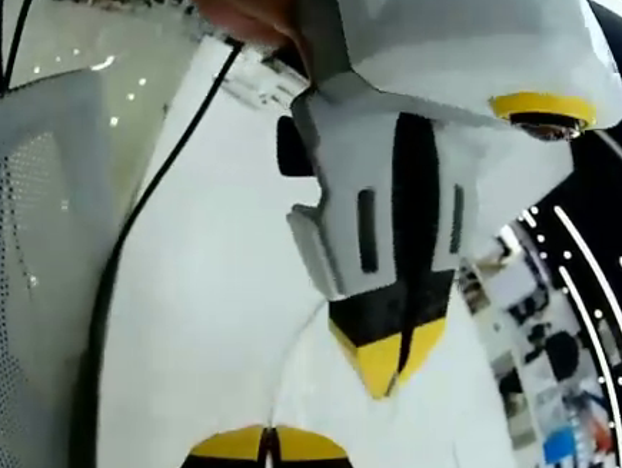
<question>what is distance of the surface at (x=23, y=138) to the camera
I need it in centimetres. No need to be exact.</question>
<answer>10 cm</answer>
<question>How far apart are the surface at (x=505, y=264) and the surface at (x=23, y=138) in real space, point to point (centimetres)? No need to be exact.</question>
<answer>264 cm</answer>
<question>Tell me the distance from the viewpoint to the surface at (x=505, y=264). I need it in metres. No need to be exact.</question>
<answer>2.08 m</answer>
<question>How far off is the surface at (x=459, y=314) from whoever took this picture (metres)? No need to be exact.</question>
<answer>0.96 m</answer>
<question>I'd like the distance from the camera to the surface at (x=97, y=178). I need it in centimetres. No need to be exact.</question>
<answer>20 cm</answer>
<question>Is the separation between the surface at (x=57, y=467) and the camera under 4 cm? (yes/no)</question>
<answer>No</answer>
